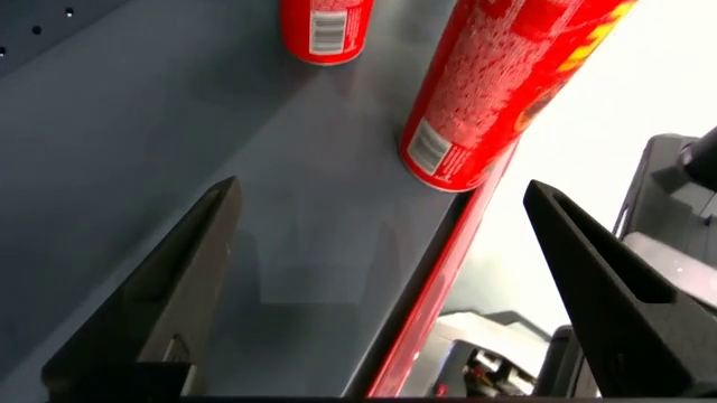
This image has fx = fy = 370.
- shallower of the surface at <487, 140> and the surface at <180, 329>: surface at <180, 329>
- farther object (the surface at <266, 52> | the surface at <296, 268>): surface at <266, 52>
- the surface at <74, 374> observed depth (metres): 0.06
